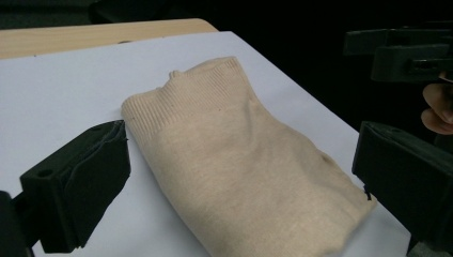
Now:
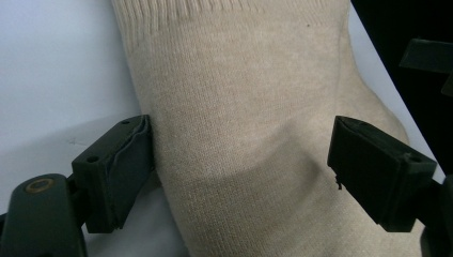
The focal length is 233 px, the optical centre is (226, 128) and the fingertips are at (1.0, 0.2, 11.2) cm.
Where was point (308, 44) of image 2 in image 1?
[220, 118]
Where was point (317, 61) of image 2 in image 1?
[226, 124]
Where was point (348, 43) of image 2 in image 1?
[259, 103]
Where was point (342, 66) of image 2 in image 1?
[255, 118]
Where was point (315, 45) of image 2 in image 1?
[225, 117]
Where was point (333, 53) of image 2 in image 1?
[240, 116]
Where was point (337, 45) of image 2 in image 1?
[242, 111]
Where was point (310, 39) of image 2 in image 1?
[221, 115]
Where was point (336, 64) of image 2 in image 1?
[241, 121]
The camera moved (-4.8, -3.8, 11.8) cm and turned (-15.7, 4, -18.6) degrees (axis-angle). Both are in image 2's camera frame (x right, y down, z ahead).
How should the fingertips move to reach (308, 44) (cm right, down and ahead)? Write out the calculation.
In image 1: (220, 118)
Lens distortion: small
Without the rotation = (220, 118) rotated by (15.7, -4, 18.6) degrees = (218, 48)
Shift in x = 218 - 308 = -90 px
Pixels from centre = 218 - 226 = -8 px
Depth = (focal length * move right - pixels from centre * move ahead) / shift = (233 * (-4.8) - (-8) * 11.8) / (-90) = (-1118.4 - (-94.4)) / (-90) = -1024 / (-90) = 11.4 cm
Right of the camera = (x - centre x) * depth / focal length = (308 - 226) * 11.4 / 233 = 4.0 cm
Down from the camera = (y - centre y) * depth / focal length = (44 - 128) * 11.4 / 233 = -4.1 cm
From the fingertips = (right, down, depth) - fingertips = (4.0, -4.1, 11.4) - (1.0, 0.2, 11.2) = (3.0, -4.3, 0.2) cm
Would closing now pinch that exact spot? no
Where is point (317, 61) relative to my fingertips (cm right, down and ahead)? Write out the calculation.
In image 1: (226, 124)
Lens distortion: small
Without the rotation = (226, 124) rotated by (15.7, -4, 18.6) degrees = (222, 57)
Shift in x = 222 - 317 = -95 px
Pixels from centre = 222 - 226 = -4 px
Depth = (focal length * move right - pixels from centre * move ahead) / shift = (233 * (-4.8) - (-4) * 11.8) / (-95) = (-1118.4 - (-47.2)) / (-95) = -1071.2 / (-95) = 11.3 cm
Right of the camera = (x - centre x) * depth / focal length = (317 - 226) * 11.3 / 233 = 4.4 cm
Down from the camera = (y - centre y) * depth / focal length = (61 - 128) * 11.3 / 233 = -3.2 cm
From the fingertips = (right, down, depth) - fingertips = (4.4, -3.2, 11.3) - (1.0, 0.2, 11.2) = (3.4, -3.4, 0.1) cm
Would closing now pinch that exact spot? no
